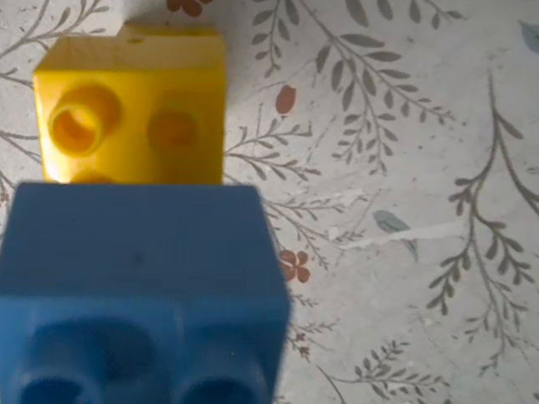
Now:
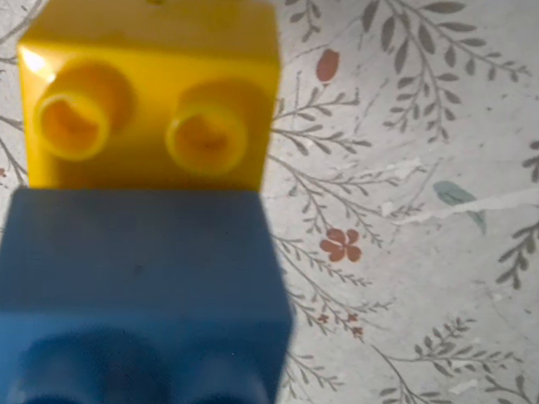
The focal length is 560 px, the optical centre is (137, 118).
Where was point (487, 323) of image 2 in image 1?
[418, 347]
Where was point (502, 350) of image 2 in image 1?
[432, 374]
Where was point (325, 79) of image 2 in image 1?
[283, 111]
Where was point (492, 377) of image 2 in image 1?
[423, 401]
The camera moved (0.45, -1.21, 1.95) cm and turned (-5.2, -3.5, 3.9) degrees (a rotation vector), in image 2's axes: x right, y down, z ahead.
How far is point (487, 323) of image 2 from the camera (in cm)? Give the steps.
In image 1: (418, 347)
Lens distortion: small, but non-square pixels can throw off triangulation
Estimated depth ≈ 19.6 cm
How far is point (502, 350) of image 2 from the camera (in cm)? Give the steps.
In image 1: (432, 374)
Lens distortion: small, but non-square pixels can throw off triangulation
Estimated depth ≈ 20.0 cm
